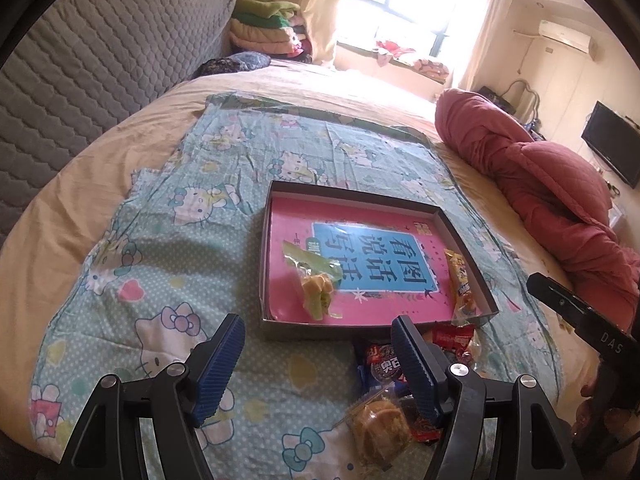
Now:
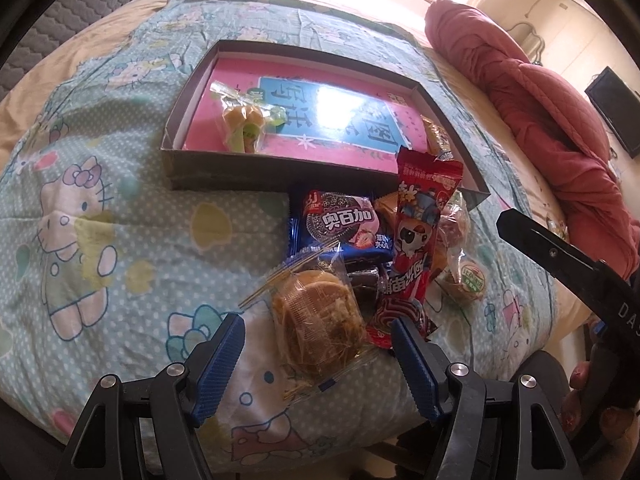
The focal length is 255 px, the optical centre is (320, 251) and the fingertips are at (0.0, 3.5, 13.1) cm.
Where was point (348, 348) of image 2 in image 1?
[401, 445]
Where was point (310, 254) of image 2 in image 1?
[376, 392]
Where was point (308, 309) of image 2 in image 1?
[378, 427]
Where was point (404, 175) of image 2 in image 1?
[436, 340]
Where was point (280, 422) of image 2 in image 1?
out of view
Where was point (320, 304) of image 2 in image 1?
[385, 423]
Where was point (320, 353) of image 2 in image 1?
[386, 451]
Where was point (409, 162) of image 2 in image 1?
[439, 330]
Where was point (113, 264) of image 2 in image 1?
[232, 402]
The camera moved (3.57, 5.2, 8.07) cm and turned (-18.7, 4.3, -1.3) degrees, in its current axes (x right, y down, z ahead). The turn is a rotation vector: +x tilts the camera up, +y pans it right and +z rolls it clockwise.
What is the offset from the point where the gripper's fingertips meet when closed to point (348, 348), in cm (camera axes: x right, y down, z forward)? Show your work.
Same point in image 1: (401, 445)
Lens distortion: too large to triangulate
Depth by eye ≈ 12.5 cm
Right of the camera ≈ 1.4 cm
Down from the camera ≈ 5.0 cm
Offset = (right, down, depth) - fingertips = (1.4, 5.0, 12.5) - (0.0, 3.5, 13.1) = (1.4, 1.5, -0.6) cm
Is that point where the fingertips would close? maybe
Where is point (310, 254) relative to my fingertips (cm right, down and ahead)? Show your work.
Same point in image 1: (376, 392)
Lens distortion: too large to triangulate
Depth by eye ≈ 14.2 cm
Right of the camera = (x - centre x) × depth / focal length = (310 - 320) × 14.2 / 255 = -0.6 cm
Down from the camera = (y - centre y) × depth / focal length = (254 - 251) × 14.2 / 255 = 0.2 cm
Offset = (right, down, depth) - fingertips = (-0.6, 0.2, 14.2) - (0.0, 3.5, 13.1) = (-0.6, -3.3, 1.1) cm
Is that point where the fingertips would close? no
